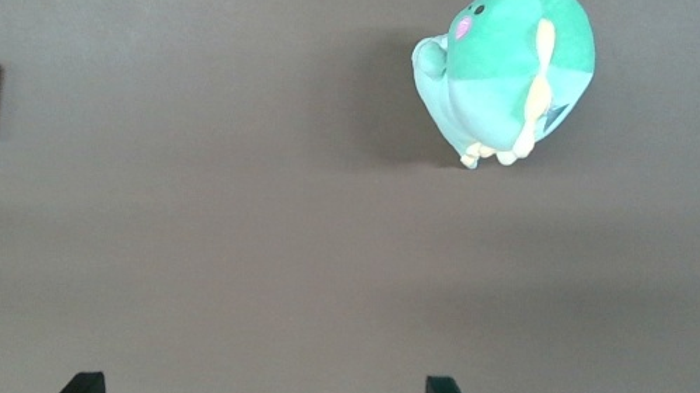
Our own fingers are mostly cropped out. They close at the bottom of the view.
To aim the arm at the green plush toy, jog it 14.9 centimeters to the right and 11.3 centimeters up.
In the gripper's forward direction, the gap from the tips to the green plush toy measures 22.2 centimeters.
